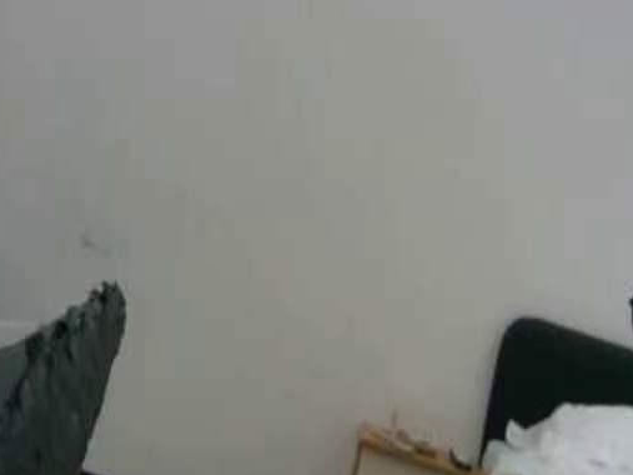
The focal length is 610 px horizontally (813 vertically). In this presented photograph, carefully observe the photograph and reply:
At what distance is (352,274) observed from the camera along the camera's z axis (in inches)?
83.27

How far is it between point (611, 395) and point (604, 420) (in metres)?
0.350

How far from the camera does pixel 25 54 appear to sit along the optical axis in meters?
2.282

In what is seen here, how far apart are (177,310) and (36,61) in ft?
2.816

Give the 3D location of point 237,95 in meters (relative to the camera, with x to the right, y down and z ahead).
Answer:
(-0.273, -0.367, 2.181)

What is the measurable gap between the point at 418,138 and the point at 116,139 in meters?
1.074

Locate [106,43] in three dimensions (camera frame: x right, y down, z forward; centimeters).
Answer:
(-75.0, -51.6, 224.6)

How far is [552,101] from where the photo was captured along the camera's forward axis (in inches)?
80.89

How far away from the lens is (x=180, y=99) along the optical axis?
2.205m

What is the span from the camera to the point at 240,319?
214.8 centimetres

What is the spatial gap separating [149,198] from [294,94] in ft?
1.927

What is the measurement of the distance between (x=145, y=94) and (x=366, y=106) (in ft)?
2.587

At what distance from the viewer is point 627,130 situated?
2024 millimetres

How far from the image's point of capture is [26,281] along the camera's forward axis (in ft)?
7.295

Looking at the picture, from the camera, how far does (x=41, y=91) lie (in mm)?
2267

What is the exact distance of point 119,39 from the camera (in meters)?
2.241

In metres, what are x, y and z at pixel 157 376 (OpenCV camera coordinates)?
(-0.564, 0.376, 2.154)

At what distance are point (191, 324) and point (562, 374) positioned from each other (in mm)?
1274
